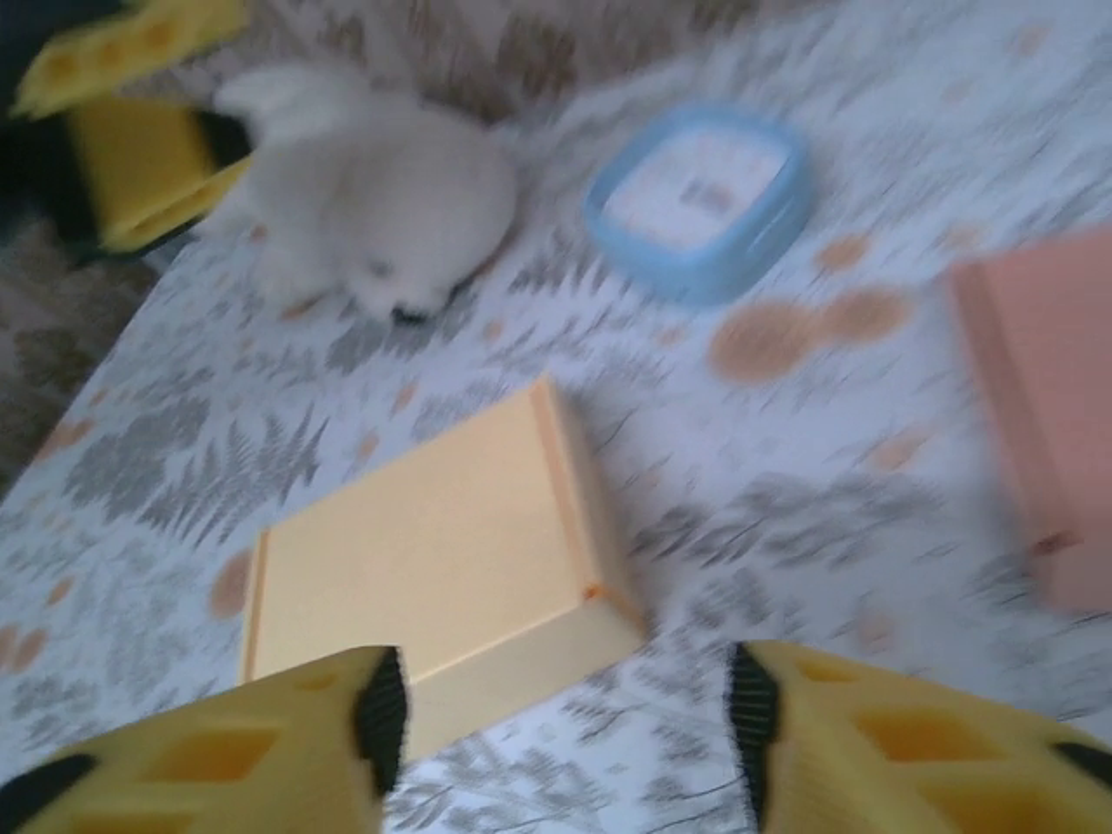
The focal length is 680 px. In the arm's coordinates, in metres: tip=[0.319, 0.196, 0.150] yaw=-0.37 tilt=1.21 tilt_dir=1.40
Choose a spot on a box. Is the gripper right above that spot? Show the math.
Box: at (435, 548)
Where the gripper would land: below the picture
Error right in the picture ≈ -0.099 m
Error up in the picture ≈ 0.094 m
Picture right, in the arm's axes = (cos(yaw), sin(yaw)) = (cos(-0.37), sin(-0.37)) = (0.932, -0.362)
Picture up, in the arm's axes = (-sin(yaw), cos(yaw)) = (0.362, 0.932)
Move = error right * picture right + error up * picture up = -0.099 * (0.932, -0.362) + 0.094 * (0.362, 0.932) = (-0.058, 0.123) m
New position = tip + move = (0.319, 0.196) + (-0.058, 0.123) = (0.261, 0.319) m
Distance to move = sqrt((-0.058)^2 + 0.123^2) = 0.136 m
Lined up (within 0.02 m)? 0.136 >= 0.02, so no
